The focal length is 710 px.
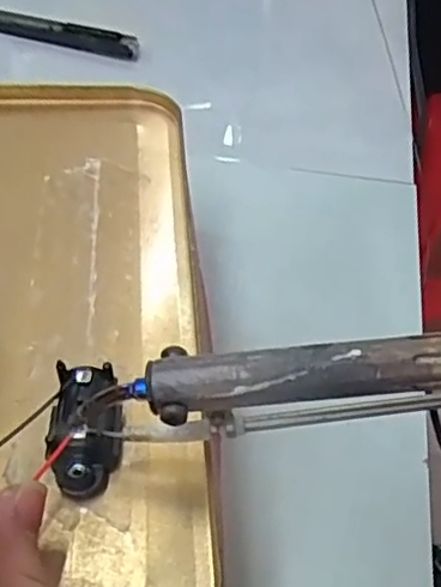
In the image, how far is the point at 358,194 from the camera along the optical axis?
374 mm

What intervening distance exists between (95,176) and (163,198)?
0.090ft

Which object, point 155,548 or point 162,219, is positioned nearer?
point 155,548

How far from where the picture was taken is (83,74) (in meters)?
0.478

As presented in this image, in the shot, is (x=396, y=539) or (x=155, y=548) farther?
(x=396, y=539)

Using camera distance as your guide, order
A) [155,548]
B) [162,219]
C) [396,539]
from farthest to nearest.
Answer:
[162,219] > [396,539] > [155,548]

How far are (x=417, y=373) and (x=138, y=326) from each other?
0.096m

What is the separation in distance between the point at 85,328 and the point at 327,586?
4.49 inches

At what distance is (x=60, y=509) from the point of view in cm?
17.6

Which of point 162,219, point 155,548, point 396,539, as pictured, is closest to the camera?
point 155,548

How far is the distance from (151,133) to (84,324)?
107 millimetres

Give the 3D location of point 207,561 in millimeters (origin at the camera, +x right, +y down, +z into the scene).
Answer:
(-3, 64, 165)

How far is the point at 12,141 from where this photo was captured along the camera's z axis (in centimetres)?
29.4

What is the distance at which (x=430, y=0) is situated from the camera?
96.4 cm

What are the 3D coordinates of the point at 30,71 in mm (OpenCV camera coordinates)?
(-116, -134, 485)

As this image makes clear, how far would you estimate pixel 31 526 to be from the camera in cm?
15.2

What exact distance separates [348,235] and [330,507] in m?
0.151

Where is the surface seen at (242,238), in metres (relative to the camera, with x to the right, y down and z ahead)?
(0.011, -0.025, 0.351)

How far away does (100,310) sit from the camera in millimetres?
228

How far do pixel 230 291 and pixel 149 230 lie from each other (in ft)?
0.267

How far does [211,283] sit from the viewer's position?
33.2 cm

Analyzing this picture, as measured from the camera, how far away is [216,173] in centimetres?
38.7
